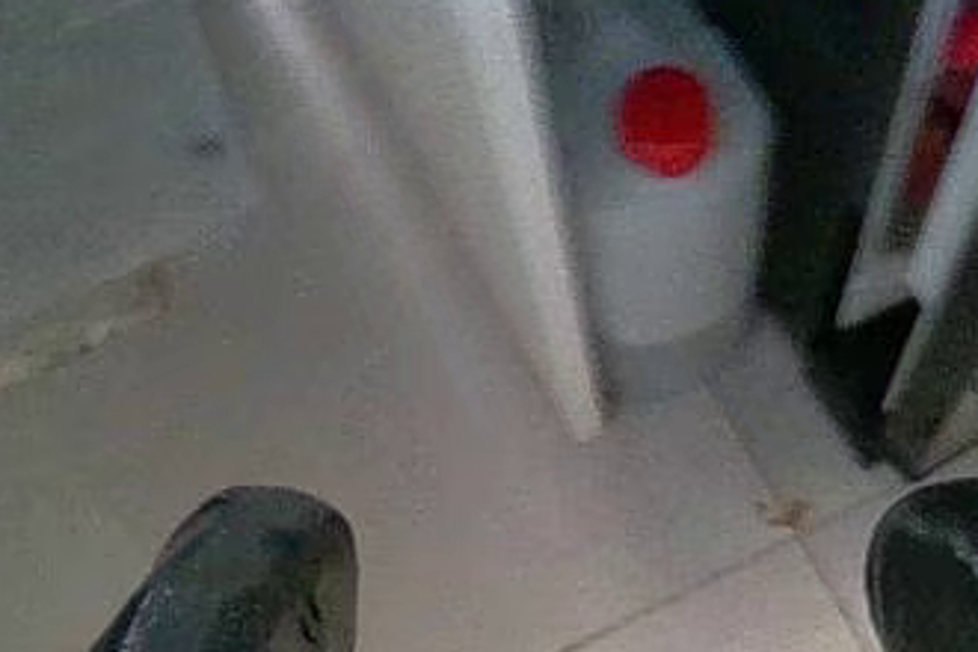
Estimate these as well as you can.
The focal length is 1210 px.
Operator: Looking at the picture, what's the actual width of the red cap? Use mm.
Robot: roughly 41 mm
